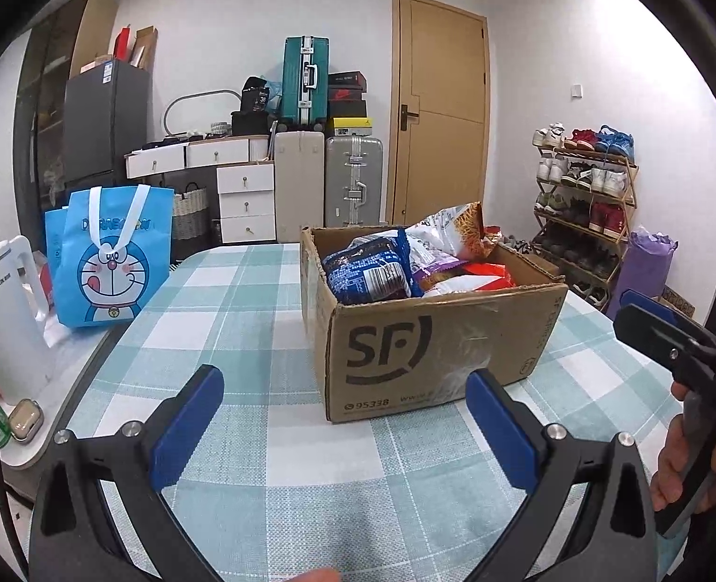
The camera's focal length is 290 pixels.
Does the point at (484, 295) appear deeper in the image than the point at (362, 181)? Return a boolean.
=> False
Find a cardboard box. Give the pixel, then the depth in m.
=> (427, 337), 0.21 m
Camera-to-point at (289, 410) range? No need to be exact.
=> The camera sees the point at (289, 410) at a depth of 0.25 m.
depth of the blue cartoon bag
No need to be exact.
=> Along the camera's viewing axis, the blue cartoon bag is 0.43 m out.
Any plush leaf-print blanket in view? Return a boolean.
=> False
